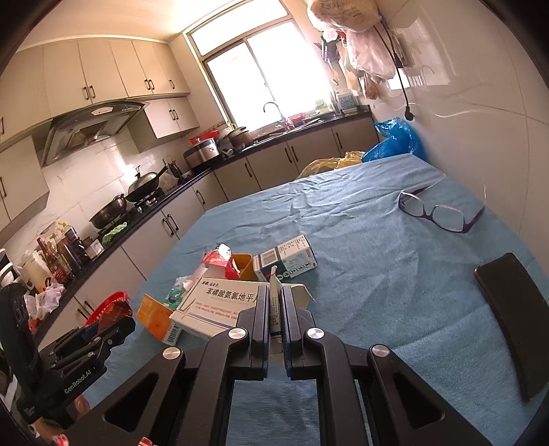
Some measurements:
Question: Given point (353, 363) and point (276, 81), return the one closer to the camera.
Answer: point (353, 363)

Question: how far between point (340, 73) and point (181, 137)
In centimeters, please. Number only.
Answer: 186.4

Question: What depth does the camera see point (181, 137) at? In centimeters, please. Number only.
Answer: 214.1

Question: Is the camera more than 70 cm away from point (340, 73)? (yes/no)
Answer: yes

